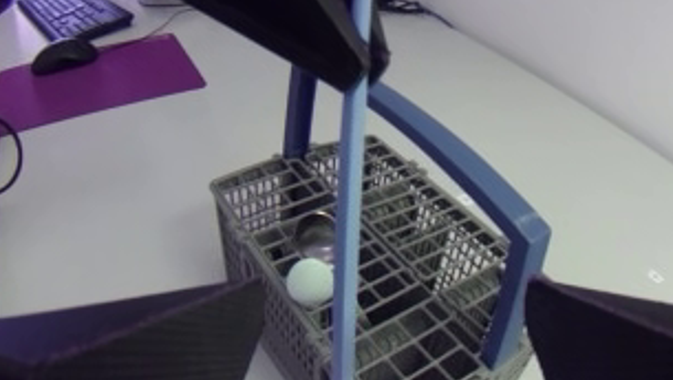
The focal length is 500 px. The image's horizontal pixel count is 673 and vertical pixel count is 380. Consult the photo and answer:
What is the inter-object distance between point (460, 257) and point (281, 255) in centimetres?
11.4

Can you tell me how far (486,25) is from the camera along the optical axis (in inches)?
37.12

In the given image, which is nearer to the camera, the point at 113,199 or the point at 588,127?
the point at 113,199

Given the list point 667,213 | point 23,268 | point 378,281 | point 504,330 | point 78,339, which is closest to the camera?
point 78,339

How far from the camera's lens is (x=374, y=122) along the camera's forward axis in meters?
0.679

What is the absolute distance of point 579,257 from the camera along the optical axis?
48.4 centimetres

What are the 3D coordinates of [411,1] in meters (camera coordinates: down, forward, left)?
(-0.450, 1.130, -0.173)

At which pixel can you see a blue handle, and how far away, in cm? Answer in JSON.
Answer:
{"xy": [466, 166], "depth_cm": 22.4}

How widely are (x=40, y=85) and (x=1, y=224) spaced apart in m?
0.342

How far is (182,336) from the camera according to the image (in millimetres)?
75

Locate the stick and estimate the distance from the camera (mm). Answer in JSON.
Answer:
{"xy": [356, 120], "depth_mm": 118}

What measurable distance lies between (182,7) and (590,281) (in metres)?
0.970

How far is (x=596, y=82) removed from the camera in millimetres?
754

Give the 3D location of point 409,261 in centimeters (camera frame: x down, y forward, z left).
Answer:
(4.4, 30.3, -4.4)

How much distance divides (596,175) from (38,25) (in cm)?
110.4

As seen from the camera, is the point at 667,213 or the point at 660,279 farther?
the point at 667,213

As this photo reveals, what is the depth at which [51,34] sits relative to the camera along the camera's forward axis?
0.854 meters

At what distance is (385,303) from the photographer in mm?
280

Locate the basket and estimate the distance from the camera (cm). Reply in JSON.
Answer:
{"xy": [268, 219], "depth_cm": 34.6}

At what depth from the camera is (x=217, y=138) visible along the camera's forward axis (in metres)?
0.622
